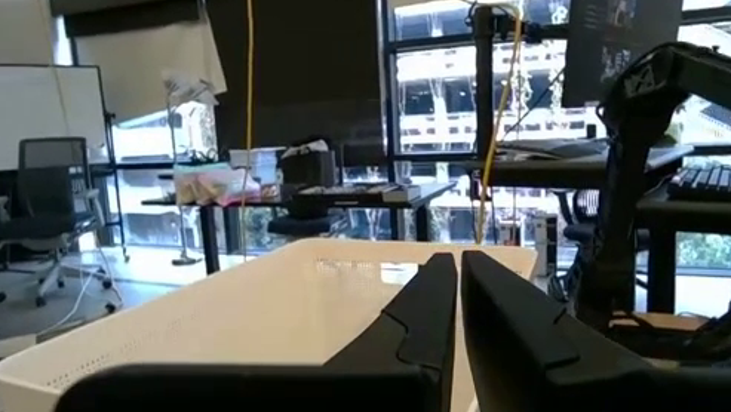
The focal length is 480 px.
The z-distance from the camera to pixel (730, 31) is 3.065 m.
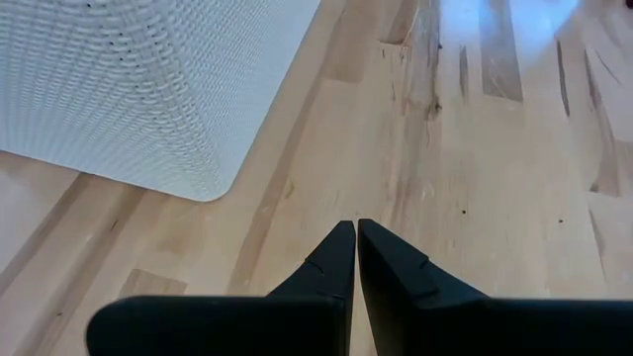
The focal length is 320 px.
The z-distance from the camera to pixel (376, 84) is 0.348 m.
